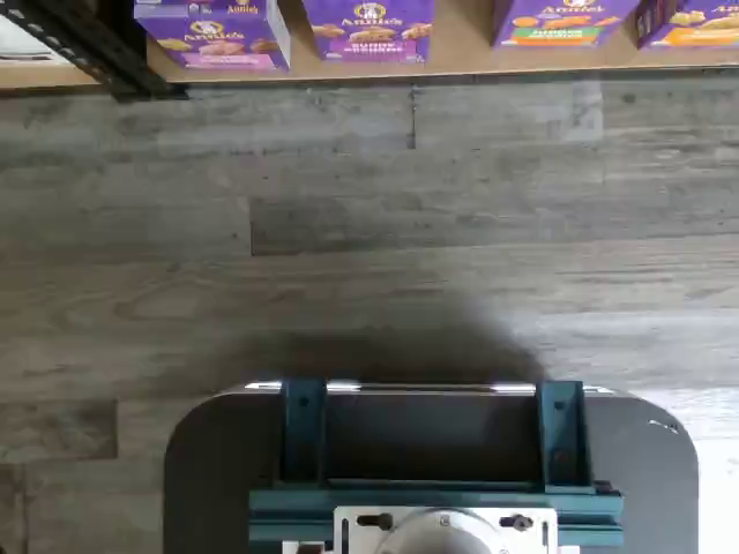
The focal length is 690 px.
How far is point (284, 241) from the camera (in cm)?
99.2
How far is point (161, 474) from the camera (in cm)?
98.6
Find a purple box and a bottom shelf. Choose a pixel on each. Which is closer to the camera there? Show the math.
Purple box: pixel (214, 34), depth ≈ 77.4 cm
Bottom shelf: pixel (461, 52), depth ≈ 91.8 cm
Comparison: 77.4 < 91.8
Closer to the camera: purple box
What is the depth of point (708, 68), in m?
0.942
